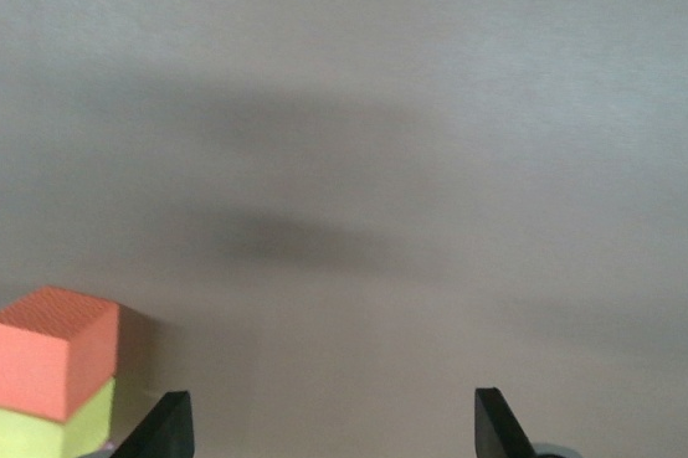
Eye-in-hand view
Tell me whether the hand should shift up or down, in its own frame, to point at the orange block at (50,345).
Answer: Down.
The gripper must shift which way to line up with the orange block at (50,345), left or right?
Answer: Left.
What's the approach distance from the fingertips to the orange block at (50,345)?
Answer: Approx. 14.3 cm.
